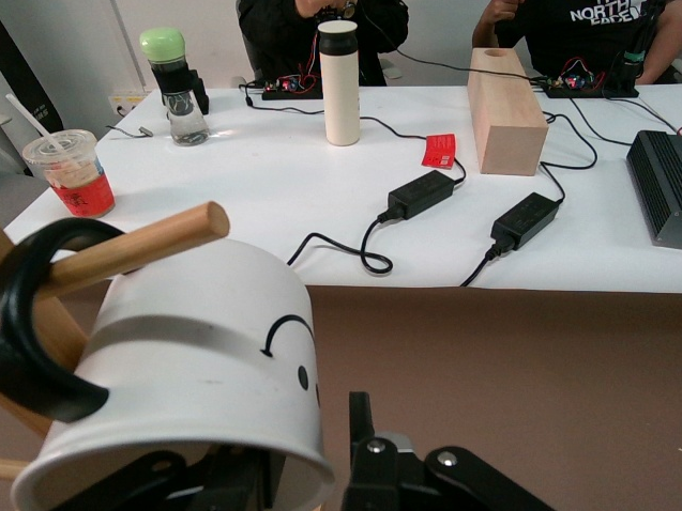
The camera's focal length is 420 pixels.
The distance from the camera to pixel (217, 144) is 853 millimeters.
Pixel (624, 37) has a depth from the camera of 990 millimeters.
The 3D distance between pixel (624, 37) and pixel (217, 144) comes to 989 millimeters.
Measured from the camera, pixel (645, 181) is 652 millimeters away.
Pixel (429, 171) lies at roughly 748 millimeters from the camera.
